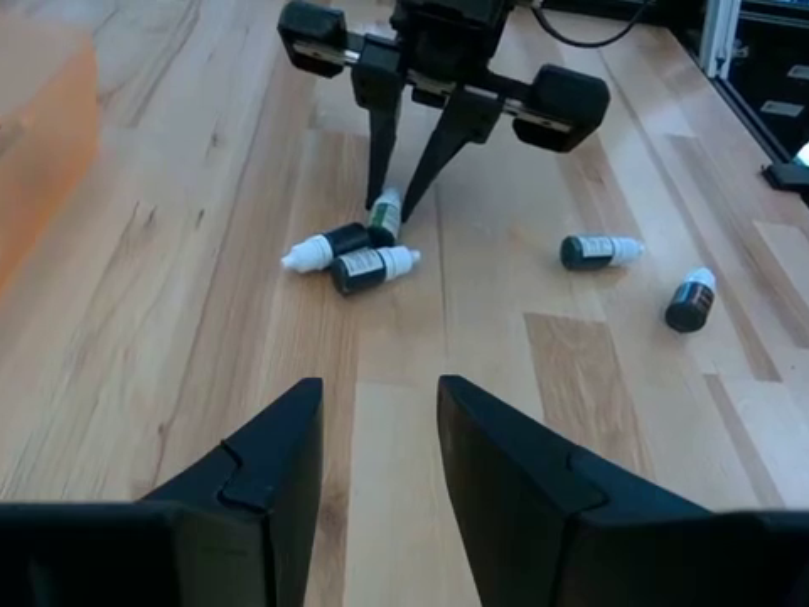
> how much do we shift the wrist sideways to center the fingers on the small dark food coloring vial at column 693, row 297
Right: 18.0 cm
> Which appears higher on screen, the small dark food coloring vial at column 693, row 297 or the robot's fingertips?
The small dark food coloring vial at column 693, row 297
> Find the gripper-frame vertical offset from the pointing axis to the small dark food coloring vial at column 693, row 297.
Down: 3.7 cm
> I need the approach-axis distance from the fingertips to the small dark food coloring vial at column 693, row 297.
17.8 cm
